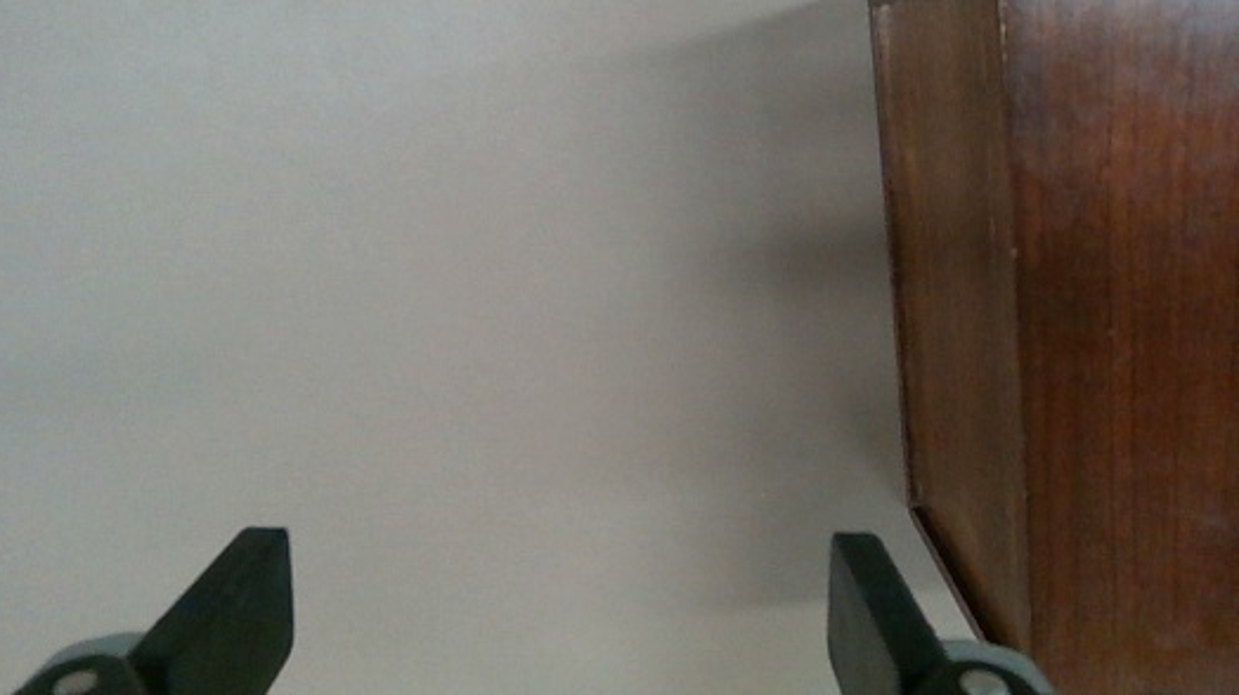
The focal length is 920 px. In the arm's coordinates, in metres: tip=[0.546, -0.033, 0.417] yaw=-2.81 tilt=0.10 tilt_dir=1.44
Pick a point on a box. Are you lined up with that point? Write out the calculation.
Box: at (1178, 320)
Going straight down, the gripper lands at: (630, 215)
Error right in the image ≈ 0.226 m
Error up in the image ≈ -0.013 m
Image right, in the arm's axes = (cos(yaw), sin(yaw)) = (cos(-2.81), sin(-2.81)) = (-0.946, -0.326)
Image up, in the arm's axes = (-sin(yaw), cos(yaw)) = (0.326, -0.946)
Move = error right × image right + error up × image up = 0.226 × (-0.946, -0.326) + (-0.013) × (0.326, -0.946) = (-0.218, -0.061) m
Goal = tip + move = (0.546, -0.033) + (-0.218, -0.061) = (0.328, -0.094) m
Length of the move = √((-0.218)² + (-0.061)²) = 0.226 m
Lined up (within 0.02 m)? 0.226 ≥ 0.02, so no
